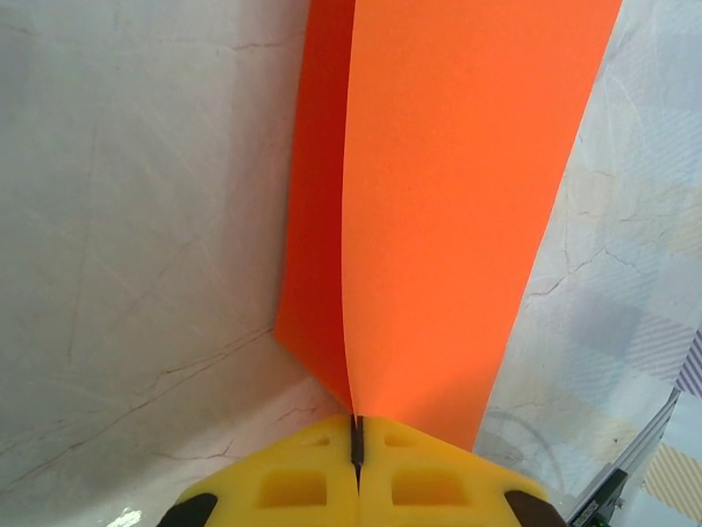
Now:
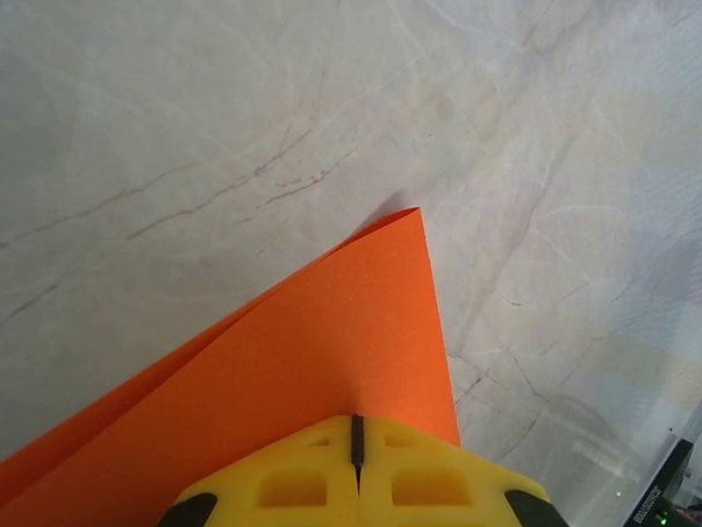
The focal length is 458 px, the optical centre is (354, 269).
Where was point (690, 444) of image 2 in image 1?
[625, 474]
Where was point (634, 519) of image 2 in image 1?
[573, 524]
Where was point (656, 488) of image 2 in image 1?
[594, 502]
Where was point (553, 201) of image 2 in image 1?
[617, 69]
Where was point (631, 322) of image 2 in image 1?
[624, 262]
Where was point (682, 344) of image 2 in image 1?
[642, 341]
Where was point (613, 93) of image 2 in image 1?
[663, 16]
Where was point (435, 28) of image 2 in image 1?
out of view
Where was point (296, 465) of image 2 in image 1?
moved
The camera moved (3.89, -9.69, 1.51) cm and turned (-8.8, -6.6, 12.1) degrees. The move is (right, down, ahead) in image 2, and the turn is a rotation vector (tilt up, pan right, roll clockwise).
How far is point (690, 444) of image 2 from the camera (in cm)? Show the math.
Same point in image 1: (625, 474)
Lens distortion: small
Corrected for the turn = (625, 474) rotated by (8.8, 6.6, -12.1) degrees = (718, 340)
Disparity in y = 340 - 444 = -104 px
Pixels from centre = 340 - 269 = 71 px
Depth = (focal length · move down - pixels from centre · move ahead) / disparity = (458 · (-9.69) - 71 · 1.51) / (-104) = (-4438.02 - 107.21) / (-104) = -4545.23 / (-104) = 43.7 cm
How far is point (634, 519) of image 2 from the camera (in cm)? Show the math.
Same point in image 1: (573, 524)
Lens distortion: small
Corrected for the turn = (573, 524) rotated by (8.8, 6.6, -12.1) degrees = (668, 397)
Disparity in y = 397 - 519 = -122 px
Pixels from centre = 397 - 269 = 128 px
Depth = (focal length · move down - pixels from centre · move ahead) / disparity = (458 · (-9.69) - 128 · 1.51) / (-122) = (-4438.02 - 193.28) / (-122) = -4631.3 / (-122) = 38.0 cm
